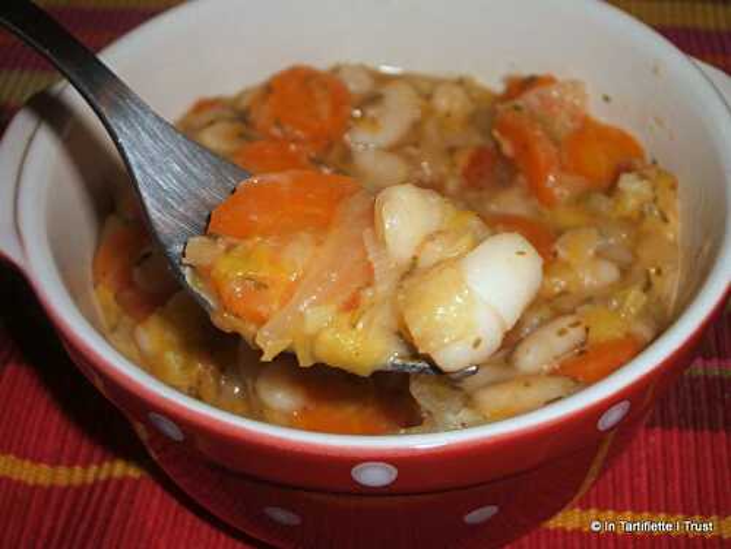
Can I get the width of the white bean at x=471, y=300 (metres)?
0.014 metres.

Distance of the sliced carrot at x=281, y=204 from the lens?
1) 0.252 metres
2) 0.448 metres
1

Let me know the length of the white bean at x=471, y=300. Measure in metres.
0.022 metres.

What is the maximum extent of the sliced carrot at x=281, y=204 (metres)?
0.024 metres.

